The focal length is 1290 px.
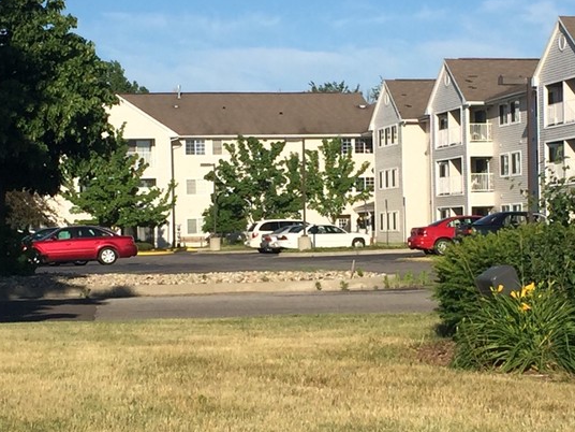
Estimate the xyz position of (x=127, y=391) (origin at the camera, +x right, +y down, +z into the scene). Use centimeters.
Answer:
(-129, 141, 1039)

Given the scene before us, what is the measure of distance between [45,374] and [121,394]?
65.2 inches

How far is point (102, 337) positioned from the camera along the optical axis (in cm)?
1550

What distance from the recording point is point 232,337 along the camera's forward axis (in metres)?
15.2

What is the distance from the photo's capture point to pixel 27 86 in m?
28.5

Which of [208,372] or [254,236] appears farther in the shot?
[254,236]

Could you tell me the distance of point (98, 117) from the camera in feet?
97.1

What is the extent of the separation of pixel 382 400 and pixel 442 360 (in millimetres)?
2841

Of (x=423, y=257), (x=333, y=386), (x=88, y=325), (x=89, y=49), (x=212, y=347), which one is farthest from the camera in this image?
(x=423, y=257)

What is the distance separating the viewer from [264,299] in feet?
77.0

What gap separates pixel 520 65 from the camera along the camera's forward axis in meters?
78.8

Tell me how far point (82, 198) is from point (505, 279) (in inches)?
2722

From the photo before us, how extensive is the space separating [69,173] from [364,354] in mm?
19385

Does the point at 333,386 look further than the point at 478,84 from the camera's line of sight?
No

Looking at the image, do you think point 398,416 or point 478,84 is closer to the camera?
point 398,416

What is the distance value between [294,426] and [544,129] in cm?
5771

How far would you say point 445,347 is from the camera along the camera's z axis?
13284 mm

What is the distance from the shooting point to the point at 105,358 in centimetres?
1286

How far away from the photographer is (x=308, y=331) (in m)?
16.0

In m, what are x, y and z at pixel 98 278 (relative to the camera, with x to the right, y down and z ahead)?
(-3.89, 1.29, 26.57)

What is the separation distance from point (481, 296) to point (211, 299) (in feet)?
37.6

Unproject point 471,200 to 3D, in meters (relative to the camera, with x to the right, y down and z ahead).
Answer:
(10.71, -0.90, 75.41)

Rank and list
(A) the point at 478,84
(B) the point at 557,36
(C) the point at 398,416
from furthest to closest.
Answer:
(A) the point at 478,84
(B) the point at 557,36
(C) the point at 398,416
